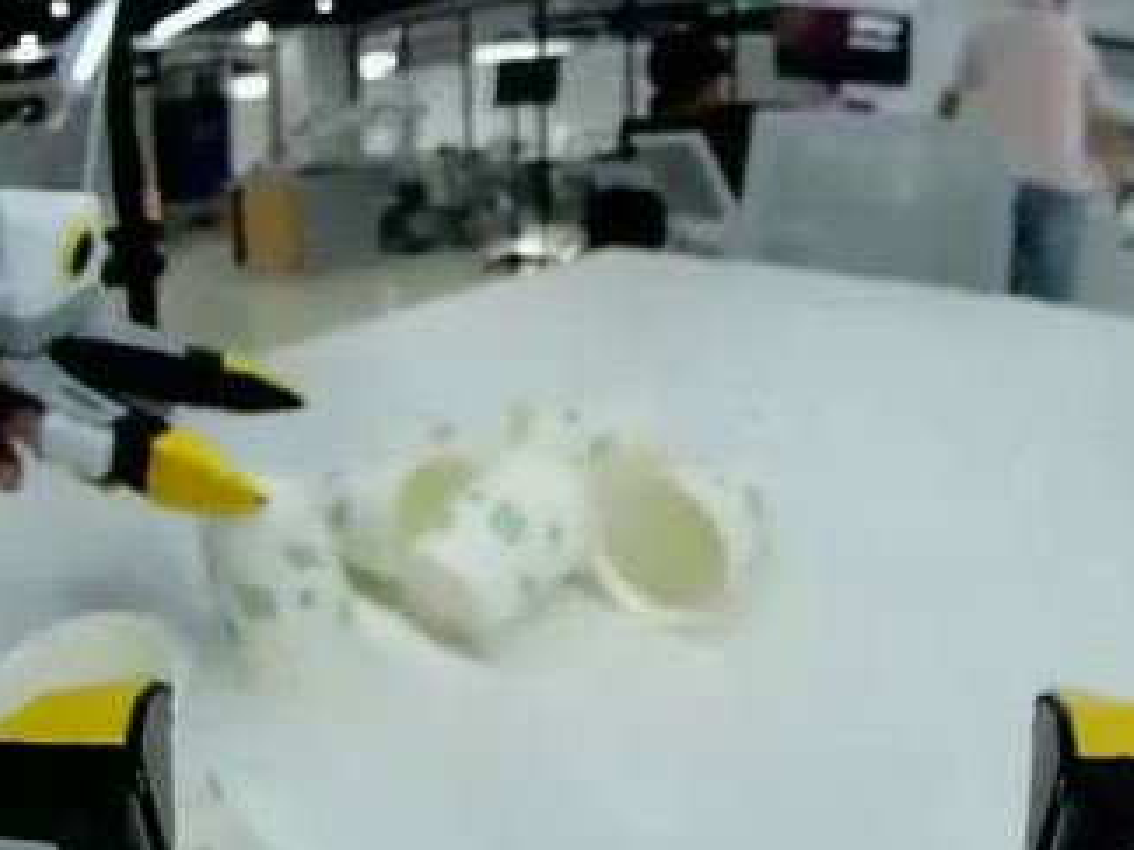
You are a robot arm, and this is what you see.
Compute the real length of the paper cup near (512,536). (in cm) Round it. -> about 10cm
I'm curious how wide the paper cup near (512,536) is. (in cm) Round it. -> about 6cm
